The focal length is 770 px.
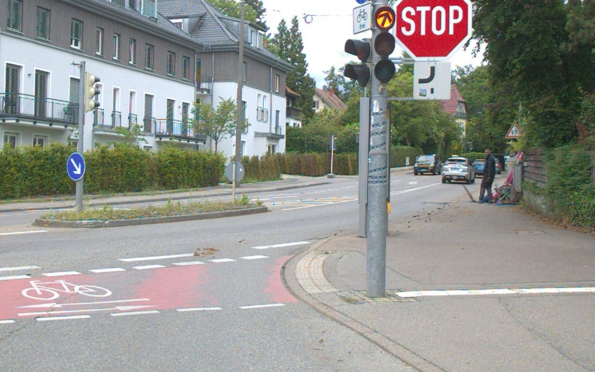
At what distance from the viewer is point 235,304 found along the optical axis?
8393mm

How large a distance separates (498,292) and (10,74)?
31240 mm

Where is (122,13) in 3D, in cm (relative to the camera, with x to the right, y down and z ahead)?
(-996, -938, 4284)

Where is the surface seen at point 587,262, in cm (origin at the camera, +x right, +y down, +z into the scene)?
(435, 108, 1189)

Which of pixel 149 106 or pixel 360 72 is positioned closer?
pixel 360 72

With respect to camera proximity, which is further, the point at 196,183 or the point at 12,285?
the point at 196,183

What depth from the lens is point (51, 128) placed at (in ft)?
121

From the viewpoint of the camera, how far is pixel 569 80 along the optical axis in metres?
21.2

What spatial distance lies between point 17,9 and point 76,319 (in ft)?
105

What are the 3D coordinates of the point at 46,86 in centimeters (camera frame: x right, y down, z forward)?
(-1268, -477, 3795)

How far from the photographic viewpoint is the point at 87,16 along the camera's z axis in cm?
4088

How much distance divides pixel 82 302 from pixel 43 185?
22719 mm

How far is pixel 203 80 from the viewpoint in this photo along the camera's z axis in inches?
2341

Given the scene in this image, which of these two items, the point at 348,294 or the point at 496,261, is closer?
the point at 348,294

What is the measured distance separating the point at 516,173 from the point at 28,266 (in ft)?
69.6

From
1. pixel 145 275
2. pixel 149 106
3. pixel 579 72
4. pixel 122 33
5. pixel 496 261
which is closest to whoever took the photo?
pixel 145 275

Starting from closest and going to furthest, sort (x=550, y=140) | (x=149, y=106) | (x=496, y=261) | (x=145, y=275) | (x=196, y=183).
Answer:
(x=145, y=275) < (x=496, y=261) < (x=550, y=140) < (x=196, y=183) < (x=149, y=106)

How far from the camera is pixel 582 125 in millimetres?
17718

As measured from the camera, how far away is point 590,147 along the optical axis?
56.2ft

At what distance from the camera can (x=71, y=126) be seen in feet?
125

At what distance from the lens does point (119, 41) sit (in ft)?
145

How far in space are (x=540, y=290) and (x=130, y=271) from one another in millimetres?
5292

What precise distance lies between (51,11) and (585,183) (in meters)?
29.4
